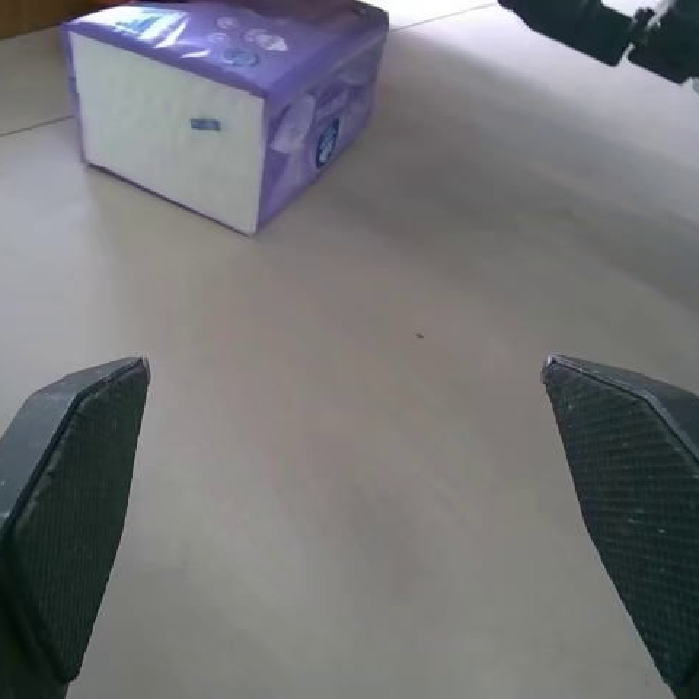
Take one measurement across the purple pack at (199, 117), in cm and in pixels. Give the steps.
True size ≈ 13.7 cm
Opposite edges: (78, 116), (368, 119)
Size in pixels = √((368 − 78)² + (119 − 116)²) = 290 px
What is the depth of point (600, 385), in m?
0.085
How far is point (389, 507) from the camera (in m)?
0.151
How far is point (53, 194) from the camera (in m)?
0.232
